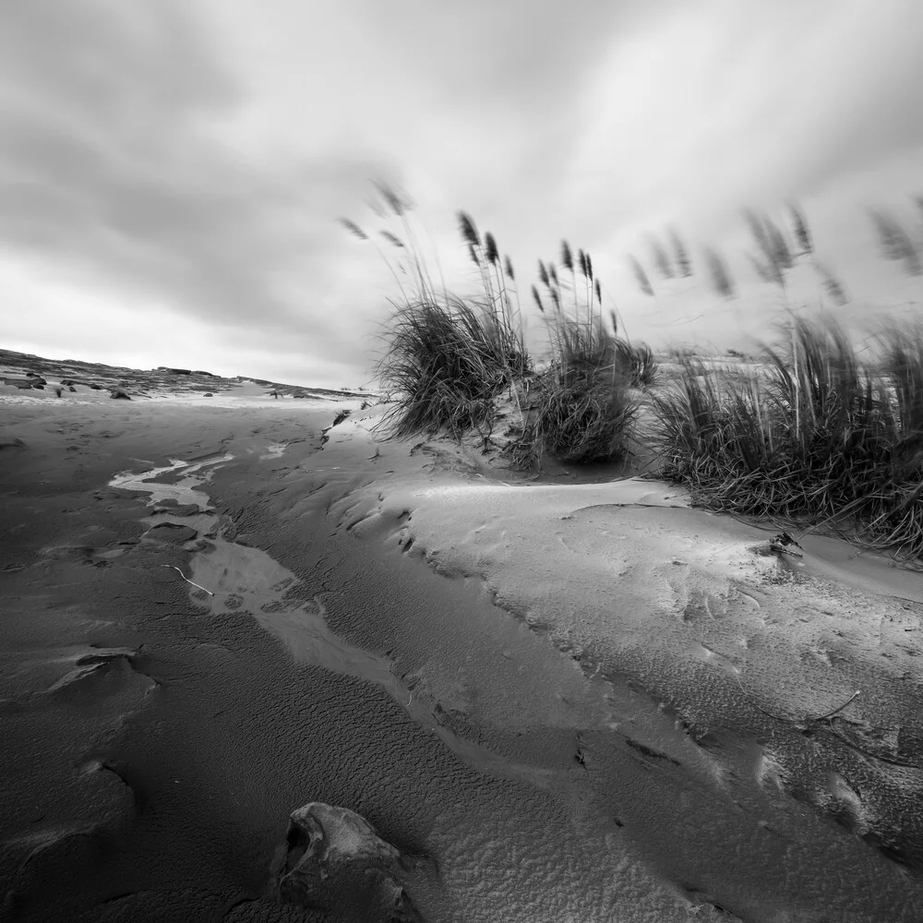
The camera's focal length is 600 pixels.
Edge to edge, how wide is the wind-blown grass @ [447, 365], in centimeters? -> 126.2 cm.
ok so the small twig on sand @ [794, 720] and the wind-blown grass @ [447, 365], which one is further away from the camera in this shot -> The wind-blown grass.
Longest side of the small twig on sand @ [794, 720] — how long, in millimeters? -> 299 mm.
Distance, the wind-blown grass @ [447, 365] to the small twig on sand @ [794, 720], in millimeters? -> 3607 mm.
